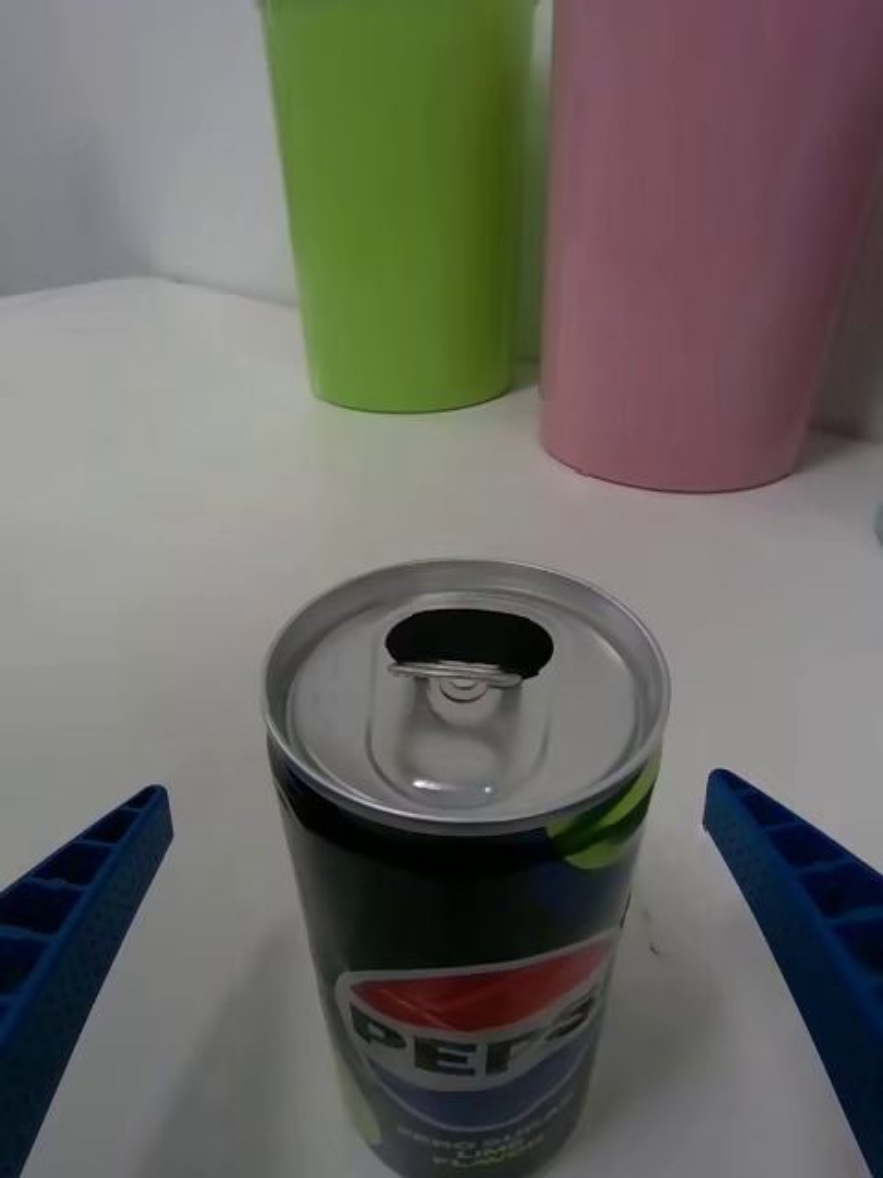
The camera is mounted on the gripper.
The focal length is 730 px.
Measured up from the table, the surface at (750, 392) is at 52 mm.
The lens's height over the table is 162 mm.
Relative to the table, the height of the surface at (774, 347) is 73 mm.
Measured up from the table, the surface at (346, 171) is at 139 mm.
